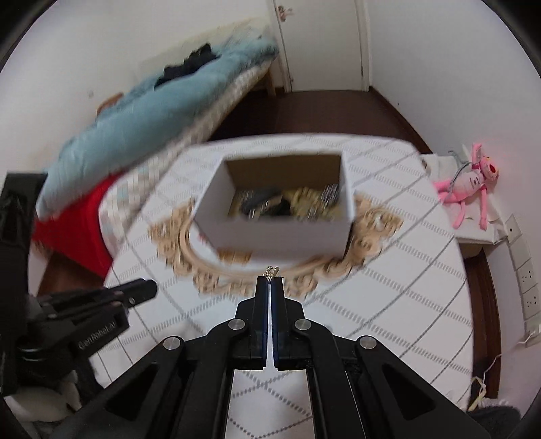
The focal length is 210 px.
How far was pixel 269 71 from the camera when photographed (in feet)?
5.504

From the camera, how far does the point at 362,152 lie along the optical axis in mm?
359

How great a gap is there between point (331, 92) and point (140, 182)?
2137 mm

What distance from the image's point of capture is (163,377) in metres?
0.043

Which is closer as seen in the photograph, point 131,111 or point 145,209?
point 145,209

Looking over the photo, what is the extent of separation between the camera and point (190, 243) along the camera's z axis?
0.977 ft

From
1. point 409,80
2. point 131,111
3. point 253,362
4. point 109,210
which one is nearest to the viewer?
point 253,362

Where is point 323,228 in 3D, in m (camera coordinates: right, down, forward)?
(0.054, -0.001, 0.202)

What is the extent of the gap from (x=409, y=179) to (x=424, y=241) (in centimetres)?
13.0

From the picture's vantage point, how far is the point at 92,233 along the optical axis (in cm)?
36.8

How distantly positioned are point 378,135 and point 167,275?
56.60 inches

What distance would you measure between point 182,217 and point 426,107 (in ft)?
4.434

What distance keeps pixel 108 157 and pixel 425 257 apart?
0.647 m

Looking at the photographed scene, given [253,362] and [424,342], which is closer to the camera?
[253,362]

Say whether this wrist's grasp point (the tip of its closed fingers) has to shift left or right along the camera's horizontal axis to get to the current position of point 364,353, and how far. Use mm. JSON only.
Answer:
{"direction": "right", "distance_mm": 29}

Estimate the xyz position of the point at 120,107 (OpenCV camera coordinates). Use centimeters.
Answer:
(-118.4, -97.5, 112.9)

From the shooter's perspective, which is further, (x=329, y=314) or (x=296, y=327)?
(x=329, y=314)

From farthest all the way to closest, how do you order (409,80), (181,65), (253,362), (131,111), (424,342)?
(181,65)
(409,80)
(131,111)
(424,342)
(253,362)

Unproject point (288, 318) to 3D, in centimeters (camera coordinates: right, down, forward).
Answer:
(0.8, 3.6, 7.8)

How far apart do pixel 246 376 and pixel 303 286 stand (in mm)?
120

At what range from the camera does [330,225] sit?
19.6cm

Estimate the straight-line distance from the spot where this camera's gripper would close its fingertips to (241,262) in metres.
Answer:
0.140

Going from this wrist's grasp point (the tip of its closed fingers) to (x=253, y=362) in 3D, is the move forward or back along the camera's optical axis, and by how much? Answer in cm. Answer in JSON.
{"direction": "back", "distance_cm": 7.0}

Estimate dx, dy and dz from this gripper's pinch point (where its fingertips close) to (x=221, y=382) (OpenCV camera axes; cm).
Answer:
(-1.4, 0.6, -8.4)

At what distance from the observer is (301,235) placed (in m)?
0.219

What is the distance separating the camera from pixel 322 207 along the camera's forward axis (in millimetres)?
287

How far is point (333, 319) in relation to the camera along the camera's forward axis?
0.201 m
